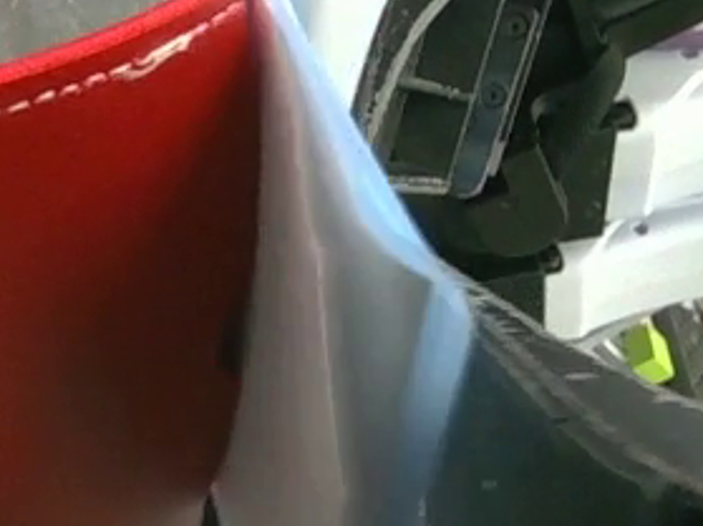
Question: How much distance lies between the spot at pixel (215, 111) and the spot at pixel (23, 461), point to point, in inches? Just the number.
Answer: 1.8

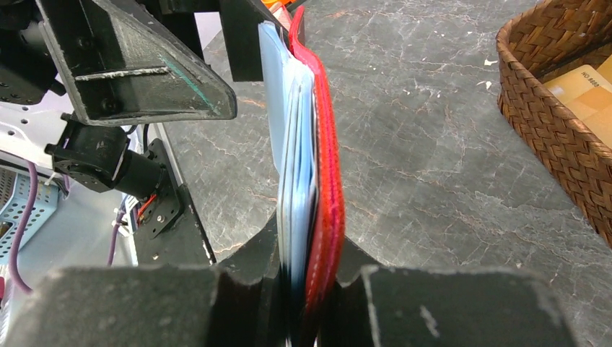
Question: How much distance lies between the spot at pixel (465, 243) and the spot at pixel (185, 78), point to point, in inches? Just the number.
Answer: 8.8

